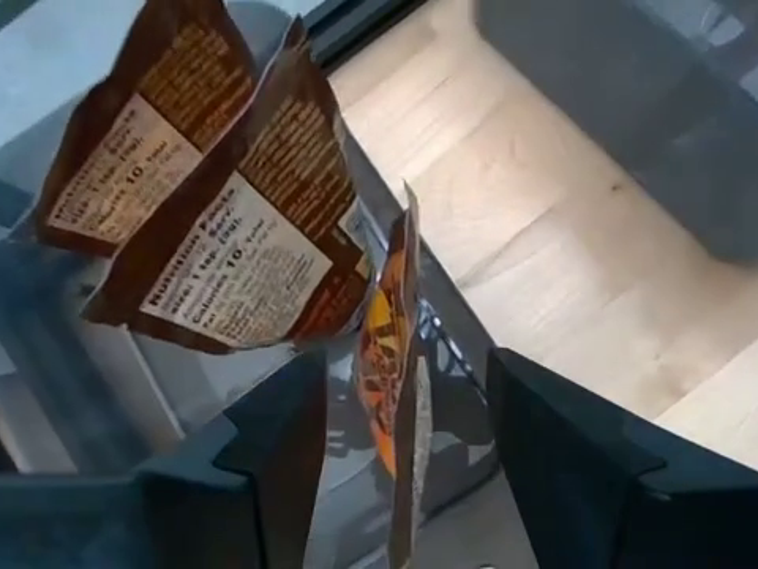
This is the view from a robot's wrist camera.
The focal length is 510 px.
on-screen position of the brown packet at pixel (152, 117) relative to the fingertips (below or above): above
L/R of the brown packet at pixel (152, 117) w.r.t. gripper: left
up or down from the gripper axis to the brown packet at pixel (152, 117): up
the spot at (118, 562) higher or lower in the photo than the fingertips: lower
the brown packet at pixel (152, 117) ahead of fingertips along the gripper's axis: 3.1 cm
